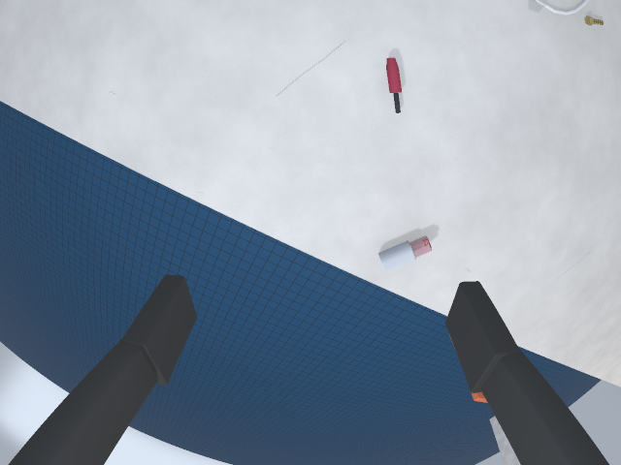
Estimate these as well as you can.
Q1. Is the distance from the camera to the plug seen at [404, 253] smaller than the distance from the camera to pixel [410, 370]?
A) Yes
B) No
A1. A

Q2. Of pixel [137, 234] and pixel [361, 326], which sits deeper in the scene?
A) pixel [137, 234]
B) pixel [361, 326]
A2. B

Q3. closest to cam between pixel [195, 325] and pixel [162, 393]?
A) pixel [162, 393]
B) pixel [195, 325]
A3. B

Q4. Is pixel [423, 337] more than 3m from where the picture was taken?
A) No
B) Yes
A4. A

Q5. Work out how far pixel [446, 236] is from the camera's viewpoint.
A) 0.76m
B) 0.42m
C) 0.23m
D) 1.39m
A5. C

